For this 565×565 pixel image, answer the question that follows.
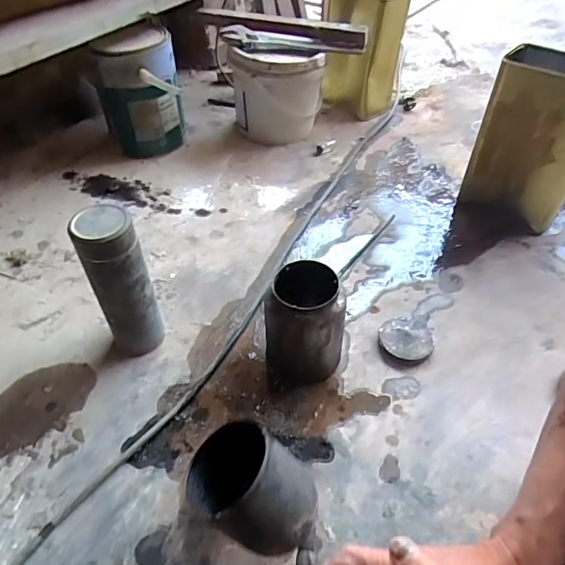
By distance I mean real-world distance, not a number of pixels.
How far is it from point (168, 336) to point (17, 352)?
0.21m

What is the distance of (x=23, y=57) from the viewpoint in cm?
73.4

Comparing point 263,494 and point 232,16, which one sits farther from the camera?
point 232,16

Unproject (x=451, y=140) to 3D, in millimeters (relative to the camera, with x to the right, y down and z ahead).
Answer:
(393, -332, 1098)

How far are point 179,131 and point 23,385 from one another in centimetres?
62.0

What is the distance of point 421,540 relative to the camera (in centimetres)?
49.3

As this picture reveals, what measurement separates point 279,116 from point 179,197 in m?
0.29

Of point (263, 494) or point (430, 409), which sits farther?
point (430, 409)

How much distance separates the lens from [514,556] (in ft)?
1.08

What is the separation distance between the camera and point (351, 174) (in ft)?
3.17

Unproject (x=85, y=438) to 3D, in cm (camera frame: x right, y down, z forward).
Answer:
(-24.0, 19.0, 57.3)

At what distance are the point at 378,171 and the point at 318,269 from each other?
1.613 feet

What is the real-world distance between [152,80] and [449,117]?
0.73 metres

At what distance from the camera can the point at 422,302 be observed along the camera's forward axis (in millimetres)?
724

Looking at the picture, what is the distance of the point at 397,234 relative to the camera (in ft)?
2.76

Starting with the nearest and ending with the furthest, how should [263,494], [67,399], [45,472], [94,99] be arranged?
[263,494] → [45,472] → [67,399] → [94,99]

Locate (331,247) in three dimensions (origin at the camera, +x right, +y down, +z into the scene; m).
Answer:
(0.084, -0.059, 0.809)

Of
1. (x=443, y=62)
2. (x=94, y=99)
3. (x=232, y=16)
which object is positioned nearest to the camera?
(x=232, y=16)

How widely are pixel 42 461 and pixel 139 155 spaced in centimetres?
67.7

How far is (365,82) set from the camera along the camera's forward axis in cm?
111.3

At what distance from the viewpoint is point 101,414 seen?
59.6cm

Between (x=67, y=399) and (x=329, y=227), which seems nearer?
(x=67, y=399)

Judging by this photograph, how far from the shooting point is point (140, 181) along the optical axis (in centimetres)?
95.5
